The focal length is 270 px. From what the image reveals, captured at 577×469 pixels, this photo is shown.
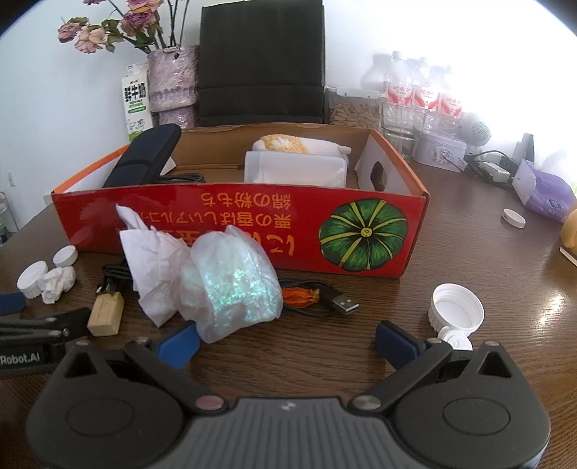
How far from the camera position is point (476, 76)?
0.401 meters

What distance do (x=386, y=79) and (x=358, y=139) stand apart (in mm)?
267

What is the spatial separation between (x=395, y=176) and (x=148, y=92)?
1.964 ft

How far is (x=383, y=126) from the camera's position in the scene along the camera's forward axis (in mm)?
439

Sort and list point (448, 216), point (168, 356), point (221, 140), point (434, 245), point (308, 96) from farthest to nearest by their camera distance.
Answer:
point (308, 96), point (221, 140), point (448, 216), point (434, 245), point (168, 356)

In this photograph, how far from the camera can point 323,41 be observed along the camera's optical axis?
366 mm

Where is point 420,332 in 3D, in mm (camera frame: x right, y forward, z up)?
(87, 158, -48)

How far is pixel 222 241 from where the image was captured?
135 millimetres

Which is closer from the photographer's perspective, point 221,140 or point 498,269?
point 498,269

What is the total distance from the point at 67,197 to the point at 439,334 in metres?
0.314

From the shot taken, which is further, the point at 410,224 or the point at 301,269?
the point at 301,269

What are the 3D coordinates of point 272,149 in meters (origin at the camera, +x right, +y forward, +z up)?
(-0.018, 0.277, 0.122)

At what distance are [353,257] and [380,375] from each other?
0.084 metres

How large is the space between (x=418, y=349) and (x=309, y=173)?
15.8 centimetres

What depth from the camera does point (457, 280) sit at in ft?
0.643

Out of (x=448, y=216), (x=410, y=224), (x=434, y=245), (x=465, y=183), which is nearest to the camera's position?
(x=410, y=224)

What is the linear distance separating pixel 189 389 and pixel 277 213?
5.04 inches

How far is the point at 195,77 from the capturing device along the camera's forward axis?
18.18 inches

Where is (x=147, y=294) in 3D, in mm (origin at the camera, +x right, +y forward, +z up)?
(-87, 148, -21)

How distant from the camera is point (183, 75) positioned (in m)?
0.439

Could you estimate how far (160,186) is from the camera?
164 millimetres

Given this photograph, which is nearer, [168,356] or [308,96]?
[168,356]

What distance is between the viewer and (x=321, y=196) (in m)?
0.158
